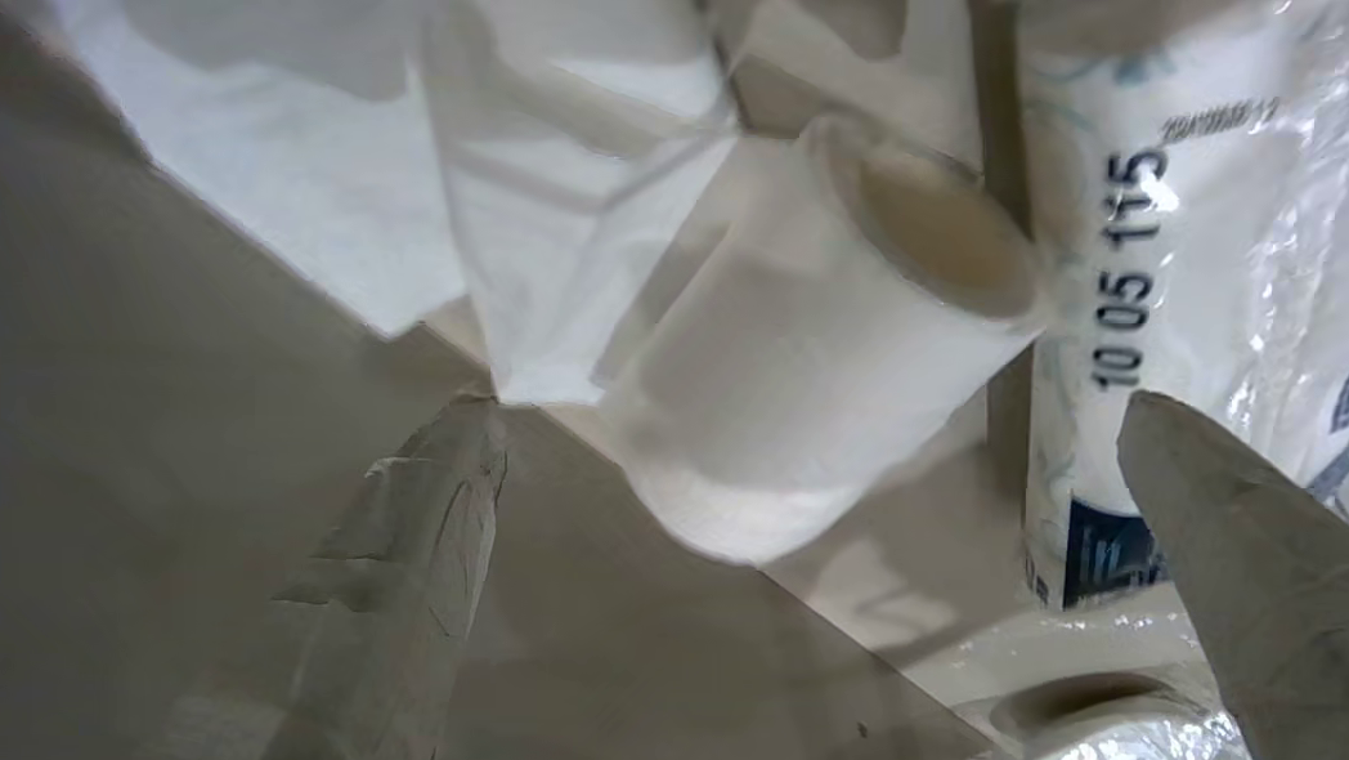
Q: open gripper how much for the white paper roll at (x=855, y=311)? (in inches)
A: Best guess: 2.6 inches.
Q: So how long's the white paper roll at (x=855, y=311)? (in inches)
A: Probably 4.3 inches.
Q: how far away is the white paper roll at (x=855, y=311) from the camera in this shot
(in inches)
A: Approximately 6.4 inches.
